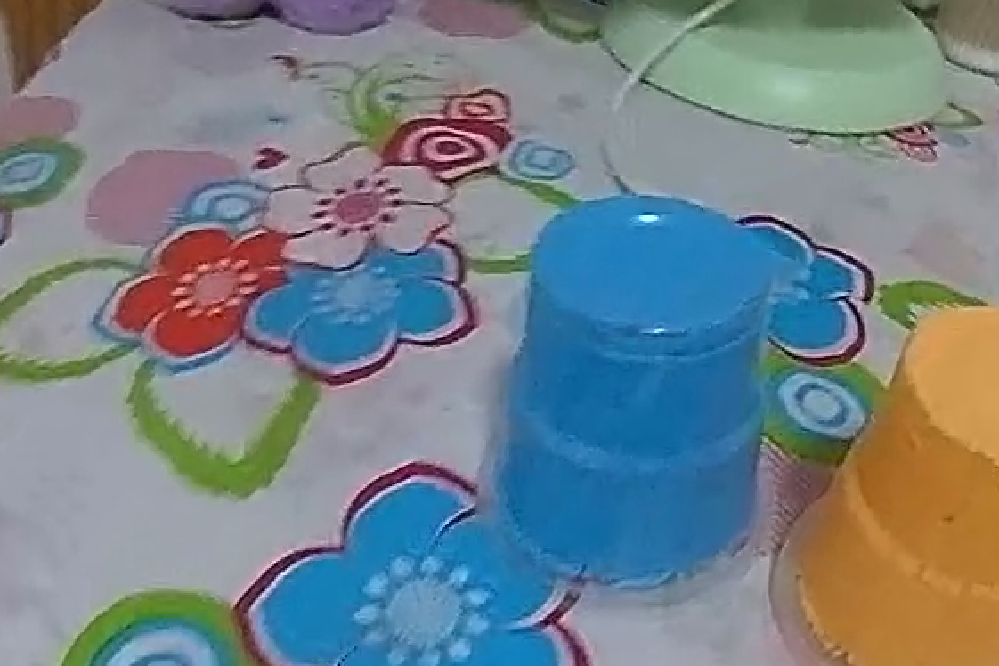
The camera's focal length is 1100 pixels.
> Setting something down next to the yellow cup at (935, 567) but not between the blue cup at (629, 446) and the yellow cup at (935, 567), which side of the yellow cup at (935, 567) should it go, right or left?
right
> To slide the yellow cup at (935, 567) to the nearest side edge of the photo, which way should it move, right or left?
right
> Suppose you tipped the photo onto its side so its top edge faced right. Which of the yellow cup at (935, 567) or the blue cup at (629, 446) would sit nearer the right edge?
the blue cup
